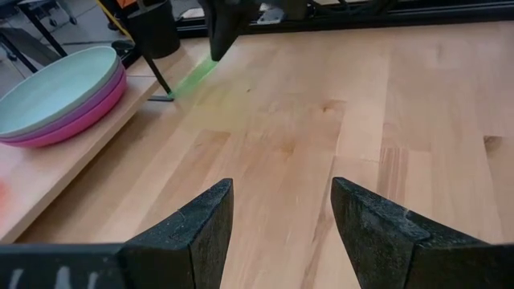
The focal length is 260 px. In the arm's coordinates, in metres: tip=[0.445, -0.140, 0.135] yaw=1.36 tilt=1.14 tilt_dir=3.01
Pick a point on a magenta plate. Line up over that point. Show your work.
Magenta plate: pixel (79, 122)
Spot straight below the gripper: below the picture
Error right in the picture: about -0.263 m
Error up in the picture: about 0.195 m
Picture right, in the arm's axes = (cos(yaw), sin(yaw)) = (cos(1.36), sin(1.36)) = (0.209, 0.978)
Picture up, in the arm's axes = (-sin(yaw), cos(yaw)) = (-0.978, 0.209)
Move = error right * picture right + error up * picture up = -0.263 * (0.209, 0.978) + 0.195 * (-0.978, 0.209) = (-0.246, -0.216) m
Goal = tip + move = (0.445, -0.140) + (-0.246, -0.216) = (0.199, -0.356) m
Length of the move = sqrt((-0.246)^2 + (-0.216)^2) = 0.327 m
Lined up already (within 0.02 m)? 0.327 >= 0.02, so no
